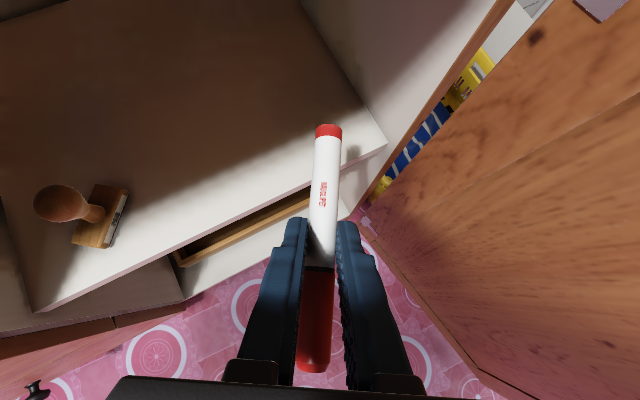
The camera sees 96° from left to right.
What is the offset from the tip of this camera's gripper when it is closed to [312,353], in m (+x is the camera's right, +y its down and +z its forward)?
(-0.005, 0.055, -0.030)

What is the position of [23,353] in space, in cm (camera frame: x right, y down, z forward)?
(-26.8, 13.9, 26.0)

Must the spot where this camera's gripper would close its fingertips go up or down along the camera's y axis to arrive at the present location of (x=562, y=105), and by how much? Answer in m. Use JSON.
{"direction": "up", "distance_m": 0.069}

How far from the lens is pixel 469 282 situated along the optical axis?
37.4cm

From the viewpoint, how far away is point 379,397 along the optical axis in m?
0.055

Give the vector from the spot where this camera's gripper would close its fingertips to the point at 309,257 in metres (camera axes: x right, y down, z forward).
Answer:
(-0.007, 0.012, -0.013)

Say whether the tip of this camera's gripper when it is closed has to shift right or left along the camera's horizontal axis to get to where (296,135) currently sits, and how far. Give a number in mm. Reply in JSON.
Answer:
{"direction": "left", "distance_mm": 28}

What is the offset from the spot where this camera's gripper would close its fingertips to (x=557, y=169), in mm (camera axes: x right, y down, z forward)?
(148, -38, 14)

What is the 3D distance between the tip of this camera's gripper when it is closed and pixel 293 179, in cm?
16.1

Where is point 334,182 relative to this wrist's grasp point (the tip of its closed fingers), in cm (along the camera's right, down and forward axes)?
(0.7, -2.9, 0.0)

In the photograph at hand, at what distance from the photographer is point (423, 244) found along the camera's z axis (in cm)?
42.2

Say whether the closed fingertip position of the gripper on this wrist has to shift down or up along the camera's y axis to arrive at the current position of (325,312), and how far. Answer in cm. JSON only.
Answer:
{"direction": "down", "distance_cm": 3.8}

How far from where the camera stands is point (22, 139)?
1.042 feet

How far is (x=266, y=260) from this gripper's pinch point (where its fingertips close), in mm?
582

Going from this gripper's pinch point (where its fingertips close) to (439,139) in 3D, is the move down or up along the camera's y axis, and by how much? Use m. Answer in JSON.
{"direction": "up", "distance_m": 0.071}

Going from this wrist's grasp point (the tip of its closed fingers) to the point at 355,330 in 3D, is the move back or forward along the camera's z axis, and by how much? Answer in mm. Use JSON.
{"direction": "back", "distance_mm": 82}

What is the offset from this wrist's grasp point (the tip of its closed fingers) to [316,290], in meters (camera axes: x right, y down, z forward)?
(-0.003, 0.027, -0.021)

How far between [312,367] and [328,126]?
0.131m
